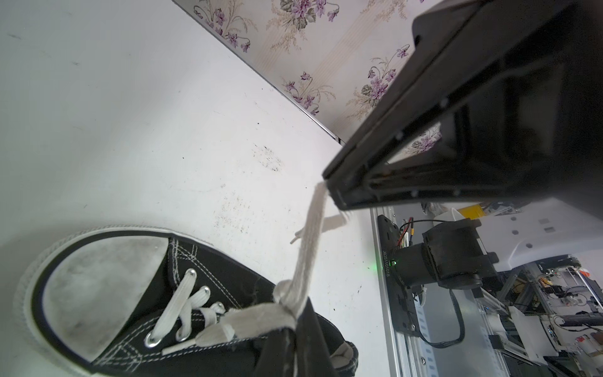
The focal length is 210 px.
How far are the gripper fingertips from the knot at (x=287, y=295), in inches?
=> roughly 0.4 in
